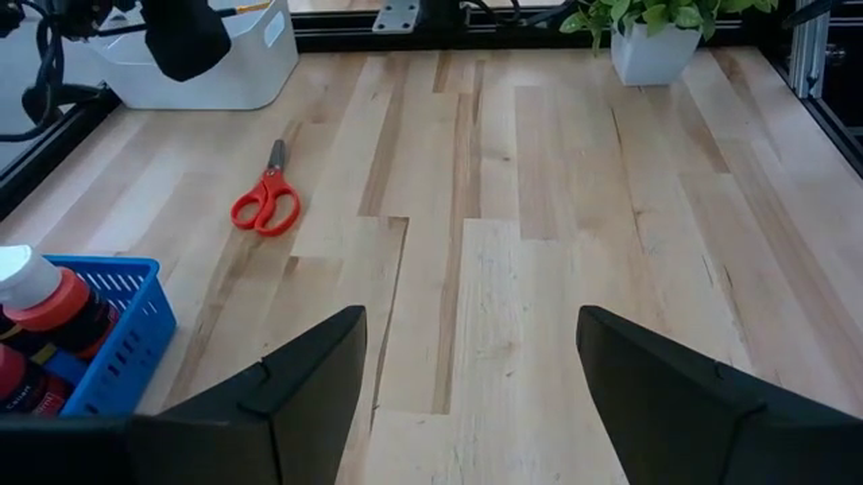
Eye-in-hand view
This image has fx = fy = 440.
The white bin at pixel (240, 85) — depth (cm)? Tell me briefly. -> I'd say 44.4 centimetres.
Relative to my fingertips, how far to the side is the white bin at pixel (240, 85) (cm)? Tell me briefly. -> 21.1 centimetres to the left, approximately.
If the gripper were to line up with the red scissors, would it shift left or right? Tell me briefly. -> Easy: left.
Along the approach direction, how far is the red scissors past the fingertips (cm)? Tell me briefly. -> The red scissors: 26.5 centimetres.
